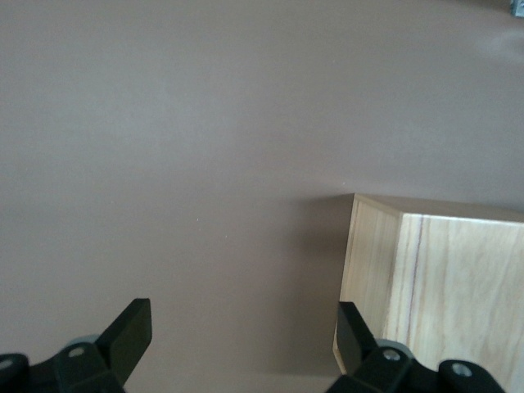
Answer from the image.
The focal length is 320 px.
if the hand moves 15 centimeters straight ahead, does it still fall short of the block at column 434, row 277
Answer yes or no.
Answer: yes
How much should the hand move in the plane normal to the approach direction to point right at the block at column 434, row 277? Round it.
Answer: Go 25 centimeters to the right and 7 centimeters down.
